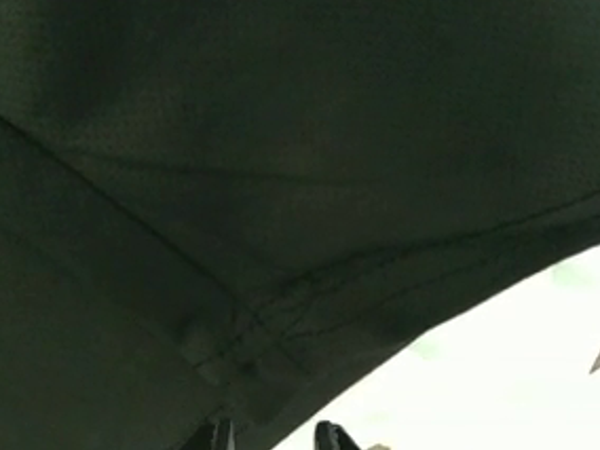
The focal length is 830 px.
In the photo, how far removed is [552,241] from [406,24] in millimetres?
49

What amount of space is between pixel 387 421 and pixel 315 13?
97 millimetres

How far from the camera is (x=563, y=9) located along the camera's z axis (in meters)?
0.138

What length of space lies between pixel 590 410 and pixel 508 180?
3.02 inches

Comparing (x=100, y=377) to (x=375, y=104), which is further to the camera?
(x=100, y=377)

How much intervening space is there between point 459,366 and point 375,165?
0.058 metres

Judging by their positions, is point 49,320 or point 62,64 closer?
point 62,64

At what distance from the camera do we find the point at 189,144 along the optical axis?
14.5cm

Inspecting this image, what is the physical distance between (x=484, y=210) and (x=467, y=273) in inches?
0.53

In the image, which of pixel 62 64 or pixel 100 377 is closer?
pixel 62 64

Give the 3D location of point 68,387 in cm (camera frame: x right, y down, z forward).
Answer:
(-4.9, 3.4, 17.1)

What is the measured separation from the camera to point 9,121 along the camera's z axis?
0.452 ft

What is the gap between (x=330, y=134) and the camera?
0.481ft

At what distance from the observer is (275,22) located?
13.5 centimetres

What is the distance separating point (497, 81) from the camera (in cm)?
14.3

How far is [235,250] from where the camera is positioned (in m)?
0.158

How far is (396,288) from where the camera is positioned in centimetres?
16.3

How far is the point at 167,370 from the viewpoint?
6.75 inches

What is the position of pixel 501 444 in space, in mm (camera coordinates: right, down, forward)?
(49, 54, 199)

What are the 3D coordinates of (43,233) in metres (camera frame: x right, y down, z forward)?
(-0.046, 0.002, 0.150)

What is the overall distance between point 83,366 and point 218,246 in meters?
0.040
